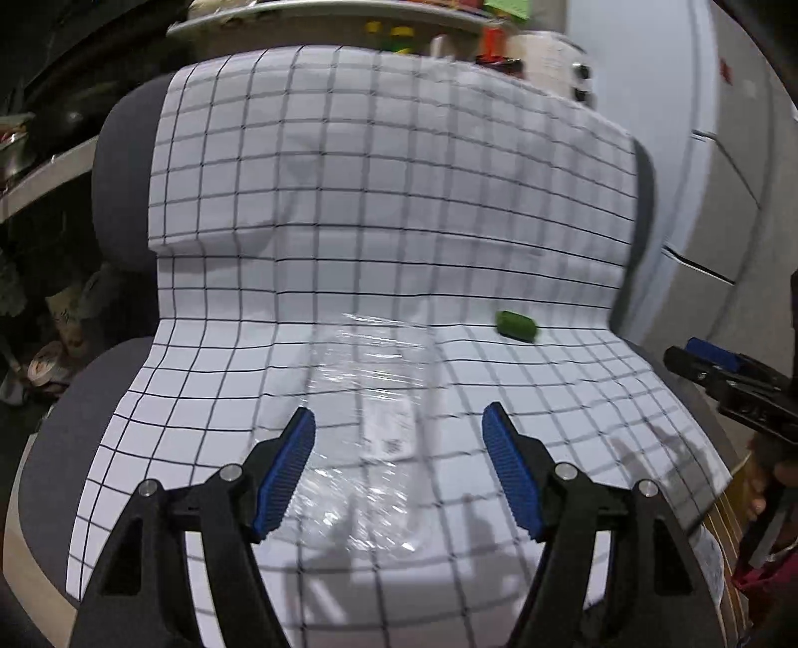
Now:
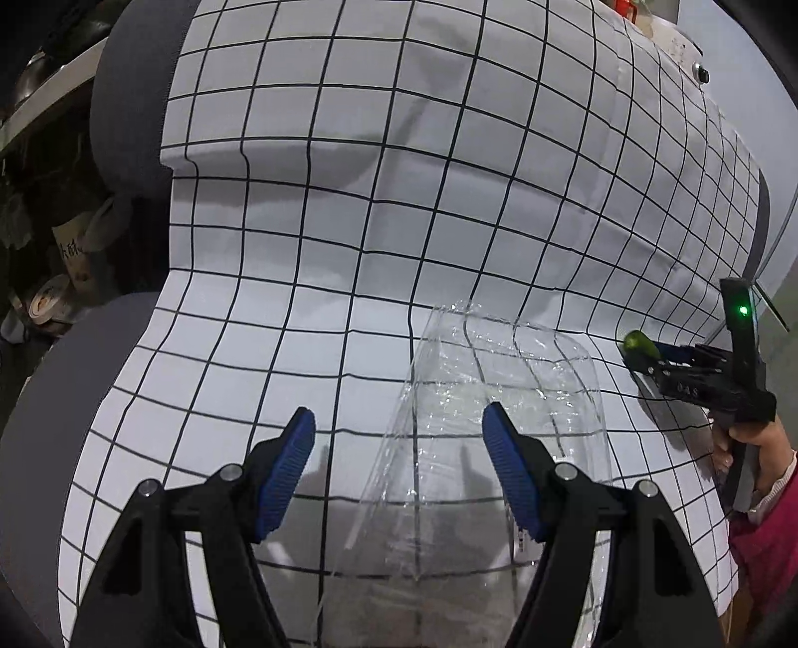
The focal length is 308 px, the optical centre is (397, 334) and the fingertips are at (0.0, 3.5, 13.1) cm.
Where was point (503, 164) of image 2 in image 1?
[354, 219]
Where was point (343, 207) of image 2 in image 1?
[260, 267]
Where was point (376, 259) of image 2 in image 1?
[286, 297]
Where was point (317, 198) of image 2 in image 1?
[246, 264]
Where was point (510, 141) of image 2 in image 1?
[356, 202]
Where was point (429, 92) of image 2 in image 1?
[297, 186]
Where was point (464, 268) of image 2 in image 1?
[344, 293]
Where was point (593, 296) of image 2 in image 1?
[460, 294]
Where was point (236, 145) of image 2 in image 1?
[194, 236]
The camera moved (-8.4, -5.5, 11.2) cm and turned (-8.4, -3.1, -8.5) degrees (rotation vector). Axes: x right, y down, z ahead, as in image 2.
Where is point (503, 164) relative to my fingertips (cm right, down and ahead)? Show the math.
Match in image 1: (354, 219)
Lens distortion: too large to triangulate
Depth by eye ~ 18.6 cm
Right of the camera ~ 7.6 cm
Down from the camera ~ -12.2 cm
Offset = (right, down, depth) - fingertips = (7.6, -12.2, 18.6) - (0.0, 3.5, 13.1) = (7.6, -15.7, 5.5) cm
If I closed now, would that point be between the fingertips? no
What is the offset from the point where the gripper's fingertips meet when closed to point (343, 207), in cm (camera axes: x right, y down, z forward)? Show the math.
Match in image 1: (260, 267)
Lens distortion: too large to triangulate
Depth by eye ~ 20.5 cm
Right of the camera ~ -3.8 cm
Down from the camera ~ -9.1 cm
Offset = (right, down, depth) - fingertips = (-3.8, -9.1, 20.5) - (0.0, 3.5, 13.1) = (-3.8, -12.6, 7.4) cm
If I closed now, would that point be between the fingertips? no
